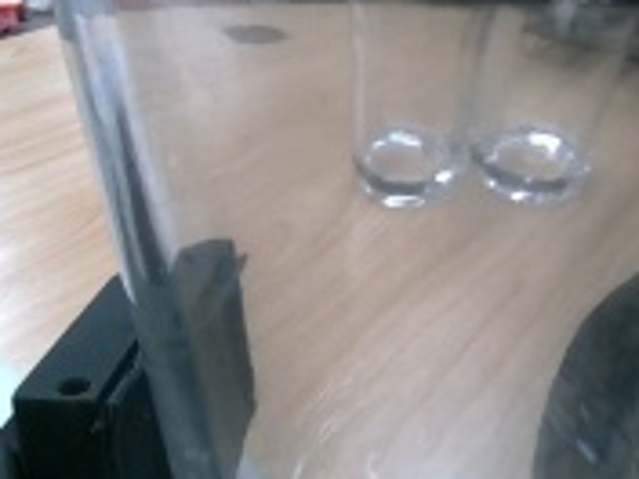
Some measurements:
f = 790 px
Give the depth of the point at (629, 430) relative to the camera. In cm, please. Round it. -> Its depth is about 7 cm.
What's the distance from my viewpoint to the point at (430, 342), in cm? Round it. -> Roughly 6 cm.
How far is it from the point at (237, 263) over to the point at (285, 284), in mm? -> About 4 mm.
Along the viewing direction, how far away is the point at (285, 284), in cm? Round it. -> 6 cm or so.
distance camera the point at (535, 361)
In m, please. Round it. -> Estimated at 0.06 m.
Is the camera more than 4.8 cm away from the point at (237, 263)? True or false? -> True.
